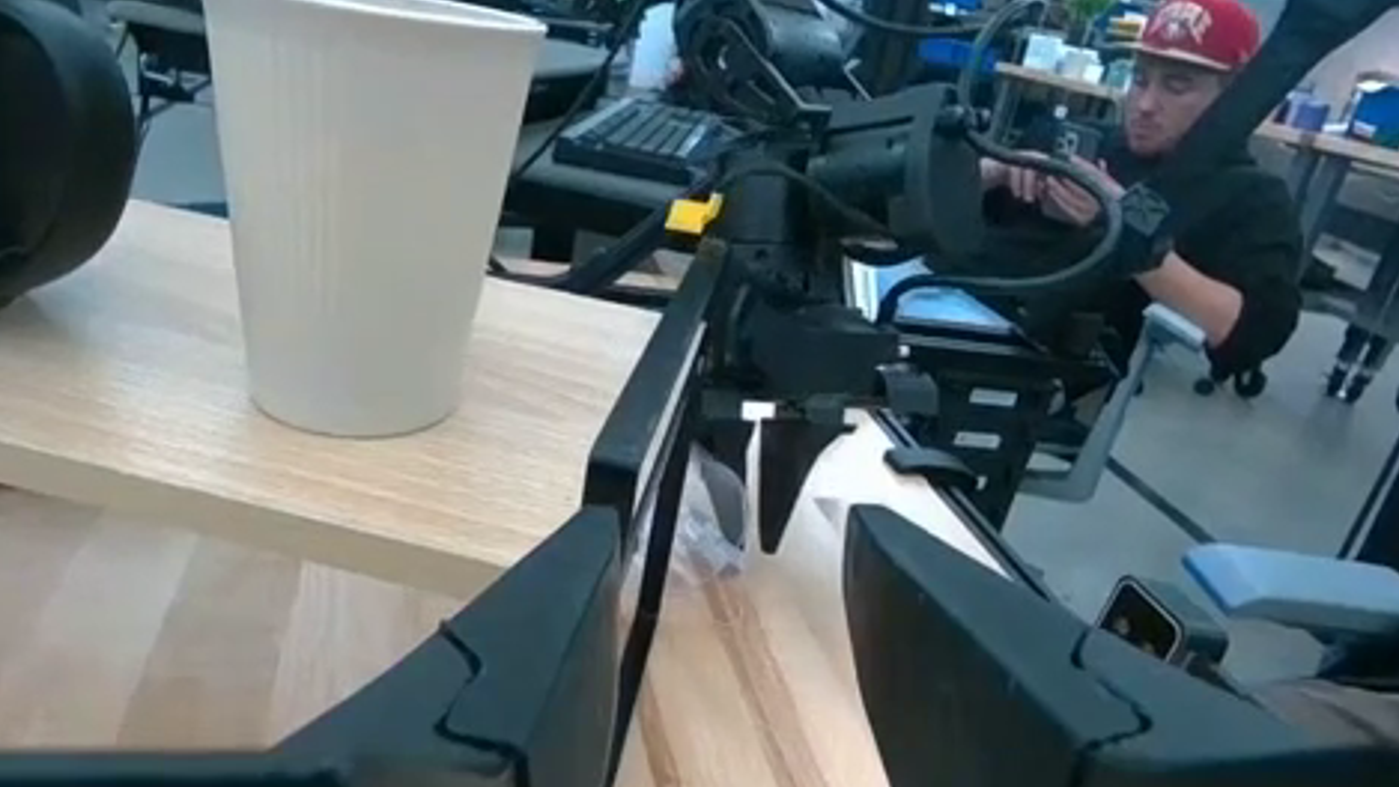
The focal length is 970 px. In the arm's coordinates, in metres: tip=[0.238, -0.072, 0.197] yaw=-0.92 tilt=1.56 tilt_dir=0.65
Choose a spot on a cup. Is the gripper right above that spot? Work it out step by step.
Cup: at (374, 78)
Going straight down, the gripper lands: below the picture
Gap right in the picture ≈ -0.075 m
Gap up in the picture ≈ 0.119 m
Picture right, in the arm's axes = (cos(yaw), sin(yaw)) = (cos(-0.92), sin(-0.92)) = (0.606, -0.796)
Picture up, in the arm's axes = (-sin(yaw), cos(yaw)) = (0.796, 0.606)
Move = gap right × picture right + gap up × picture up = -0.075 × (0.606, -0.796) + 0.119 × (0.796, 0.606) = (0.049, 0.132) m
Target = tip + move = (0.238, -0.072) + (0.049, 0.132) = (0.287, 0.060) m
Length of the move = √(0.049² + 0.132²) = 0.141 m
Lined up (within 0.02 m)? 0.141 ≥ 0.02, so no
